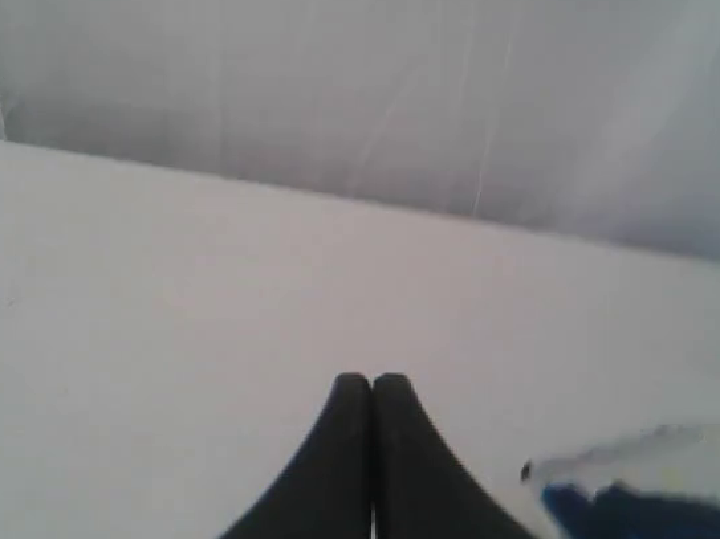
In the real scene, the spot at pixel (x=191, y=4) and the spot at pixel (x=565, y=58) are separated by 0.415 meters, point to point.
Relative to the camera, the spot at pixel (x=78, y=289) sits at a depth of 0.507 meters.
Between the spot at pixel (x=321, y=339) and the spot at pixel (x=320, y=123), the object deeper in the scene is the spot at pixel (x=320, y=123).
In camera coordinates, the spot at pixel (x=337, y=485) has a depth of 0.081 meters.
